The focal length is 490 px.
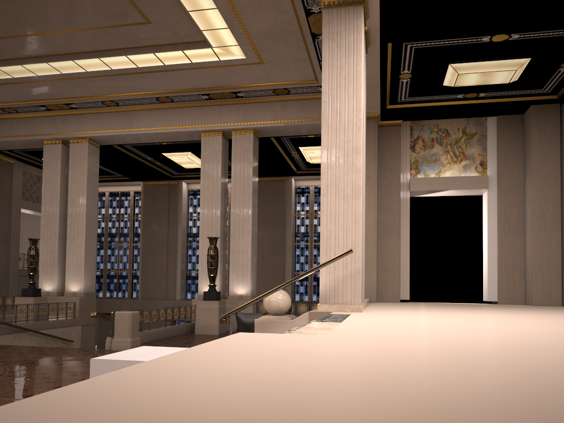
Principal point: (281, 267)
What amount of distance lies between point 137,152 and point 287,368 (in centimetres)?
1800

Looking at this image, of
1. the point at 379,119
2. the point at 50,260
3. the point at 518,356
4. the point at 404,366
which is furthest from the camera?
the point at 50,260

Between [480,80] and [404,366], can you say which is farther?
[480,80]

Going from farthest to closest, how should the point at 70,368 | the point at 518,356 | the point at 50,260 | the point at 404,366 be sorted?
the point at 50,260 > the point at 70,368 > the point at 518,356 > the point at 404,366

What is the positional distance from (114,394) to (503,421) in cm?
132

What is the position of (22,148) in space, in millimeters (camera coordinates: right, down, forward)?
(-9592, -4376, 17962)

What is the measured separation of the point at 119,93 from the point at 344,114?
377 inches

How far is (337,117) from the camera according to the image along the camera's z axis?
27.1 feet

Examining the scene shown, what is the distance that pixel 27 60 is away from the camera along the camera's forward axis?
1310cm

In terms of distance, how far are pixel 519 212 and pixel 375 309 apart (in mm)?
6872

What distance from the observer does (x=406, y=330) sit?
4.66 metres

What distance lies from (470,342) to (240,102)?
13173 mm

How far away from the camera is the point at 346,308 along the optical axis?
26.5ft

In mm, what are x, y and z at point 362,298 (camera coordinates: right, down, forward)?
(1391, 548, 8423)

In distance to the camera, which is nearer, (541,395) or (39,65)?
(541,395)

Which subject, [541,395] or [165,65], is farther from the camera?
[165,65]

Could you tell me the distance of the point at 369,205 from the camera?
13.8m

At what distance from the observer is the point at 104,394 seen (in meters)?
1.77

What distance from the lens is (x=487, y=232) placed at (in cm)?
1388

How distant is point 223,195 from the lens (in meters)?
15.7

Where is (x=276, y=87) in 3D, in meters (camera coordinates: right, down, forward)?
(-0.15, -5.28, 14.24)

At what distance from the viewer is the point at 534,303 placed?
1281cm

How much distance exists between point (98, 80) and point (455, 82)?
32.4 ft
